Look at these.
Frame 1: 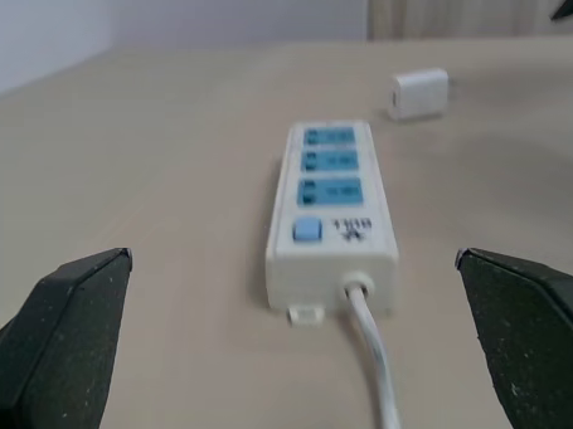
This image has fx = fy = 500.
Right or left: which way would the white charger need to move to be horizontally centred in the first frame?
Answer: left
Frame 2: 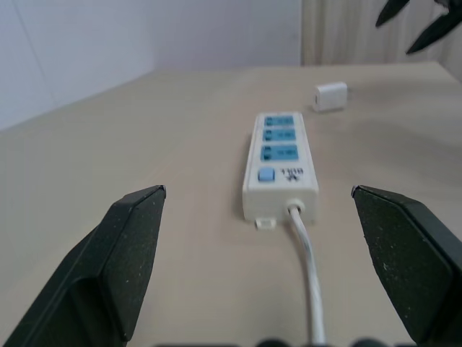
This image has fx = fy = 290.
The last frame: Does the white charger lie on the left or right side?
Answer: right
